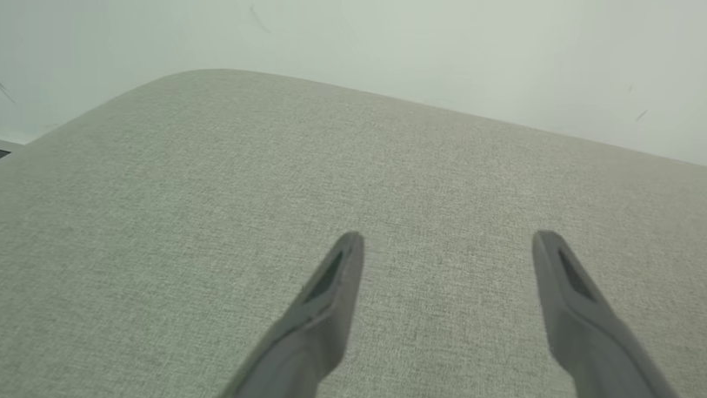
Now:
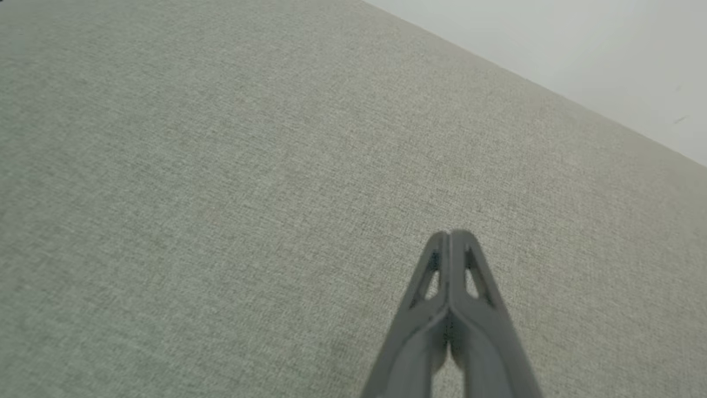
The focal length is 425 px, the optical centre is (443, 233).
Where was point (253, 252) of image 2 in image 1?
[238, 352]
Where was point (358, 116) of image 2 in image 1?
[318, 200]
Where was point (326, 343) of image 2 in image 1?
out of view
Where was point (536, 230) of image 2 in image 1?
[498, 268]
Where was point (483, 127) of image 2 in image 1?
[437, 180]
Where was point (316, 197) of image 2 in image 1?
[288, 286]
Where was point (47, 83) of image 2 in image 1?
[38, 237]
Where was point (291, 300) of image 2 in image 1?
hidden
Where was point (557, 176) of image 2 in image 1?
[513, 210]
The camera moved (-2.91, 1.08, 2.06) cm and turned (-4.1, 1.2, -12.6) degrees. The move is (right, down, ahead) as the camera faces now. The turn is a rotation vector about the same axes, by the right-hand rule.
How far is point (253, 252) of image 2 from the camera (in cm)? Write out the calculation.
Match in image 1: (238, 352)
Lens distortion: small
Without the rotation = (238, 352) rotated by (4.1, -1.2, 12.6) degrees = (212, 273)
Parallax in x = 212 - 253 = -41 px
Pixels from centre = 212 - 443 = -231 px
Depth = (focal length × move right - pixels from centre × move ahead) / parallax = (425 × (-2.91) - (-231) × 2.06) / (-41) = (-1236.75 - (-475.86)) / (-41) = -760.89 / (-41) = 18.6 cm
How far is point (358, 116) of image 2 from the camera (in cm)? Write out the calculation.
Match in image 1: (318, 200)
Lens distortion: small
Without the rotation = (318, 200) rotated by (4.1, -1.2, 12.6) degrees = (321, 141)
Parallax in x = 321 - 358 = -37 px
Pixels from centre = 321 - 443 = -122 px
Depth = (focal length × move right - pixels from centre × move ahead) / parallax = (425 × (-2.91) - (-122) × 2.06) / (-37) = (-1236.75 - (-251.32)) / (-37) = -985.43 / (-37) = 26.6 cm
